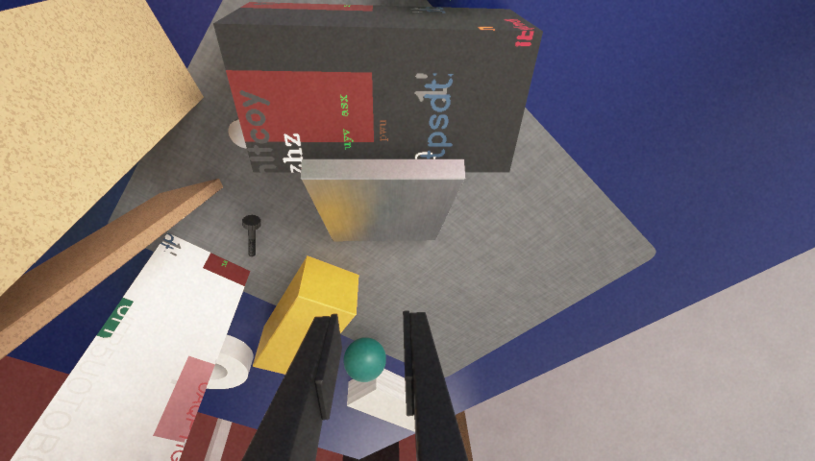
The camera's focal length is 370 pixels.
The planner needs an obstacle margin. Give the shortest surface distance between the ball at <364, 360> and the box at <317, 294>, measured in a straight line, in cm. 2.9 cm
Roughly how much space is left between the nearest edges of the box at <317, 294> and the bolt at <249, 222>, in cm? 3.5 cm
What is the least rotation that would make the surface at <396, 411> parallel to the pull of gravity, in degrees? 90 deg
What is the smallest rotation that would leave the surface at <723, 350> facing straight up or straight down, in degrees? 90 deg
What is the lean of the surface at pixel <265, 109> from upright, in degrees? 90 deg
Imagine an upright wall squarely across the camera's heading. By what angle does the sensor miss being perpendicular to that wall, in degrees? 40 deg
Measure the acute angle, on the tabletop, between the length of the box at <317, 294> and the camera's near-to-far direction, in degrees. 36 deg
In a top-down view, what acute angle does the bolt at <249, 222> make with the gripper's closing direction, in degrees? 75 deg
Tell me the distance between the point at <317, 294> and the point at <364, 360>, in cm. 9.8 cm
